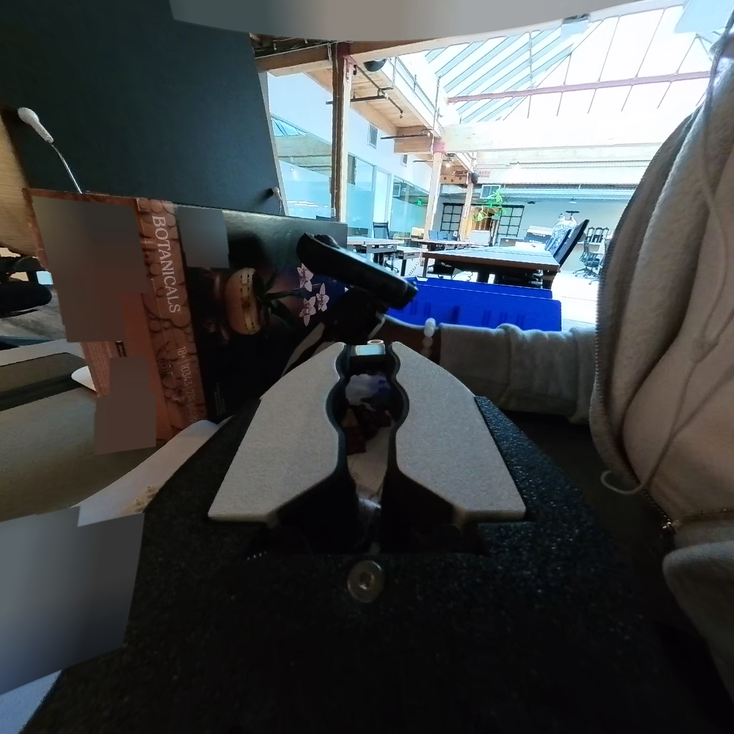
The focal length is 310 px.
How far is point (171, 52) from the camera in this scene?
12.65 inches

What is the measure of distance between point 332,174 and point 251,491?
4.93 m

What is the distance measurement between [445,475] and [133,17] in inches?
18.95

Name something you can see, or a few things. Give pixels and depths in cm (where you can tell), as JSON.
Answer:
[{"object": "counter", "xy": [36, 457], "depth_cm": 24.2}, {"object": "grey sleeve", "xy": [508, 357], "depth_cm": 31.4}, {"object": "dark printed box", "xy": [246, 337], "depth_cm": 30.0}, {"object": "blue bin", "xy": [496, 306], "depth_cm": 44.0}, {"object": "white bead bracelet", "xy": [431, 333]}]

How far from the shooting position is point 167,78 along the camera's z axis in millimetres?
317

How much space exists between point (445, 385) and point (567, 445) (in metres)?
0.28

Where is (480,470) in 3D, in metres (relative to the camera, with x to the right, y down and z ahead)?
(0.027, 0.024, 0.072)

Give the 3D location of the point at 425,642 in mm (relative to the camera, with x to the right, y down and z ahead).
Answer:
(8, 39, 43)

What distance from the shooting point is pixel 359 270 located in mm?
287

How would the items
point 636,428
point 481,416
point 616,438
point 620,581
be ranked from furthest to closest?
point 616,438
point 636,428
point 481,416
point 620,581

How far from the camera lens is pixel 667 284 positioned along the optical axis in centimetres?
19.1

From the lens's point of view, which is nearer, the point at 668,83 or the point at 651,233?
the point at 651,233

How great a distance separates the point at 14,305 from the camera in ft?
4.77

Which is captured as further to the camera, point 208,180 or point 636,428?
point 208,180

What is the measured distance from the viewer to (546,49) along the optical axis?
409.9 centimetres

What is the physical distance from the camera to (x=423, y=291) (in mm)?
493

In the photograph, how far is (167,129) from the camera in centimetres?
31.7

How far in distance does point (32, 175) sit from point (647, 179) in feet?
1.54
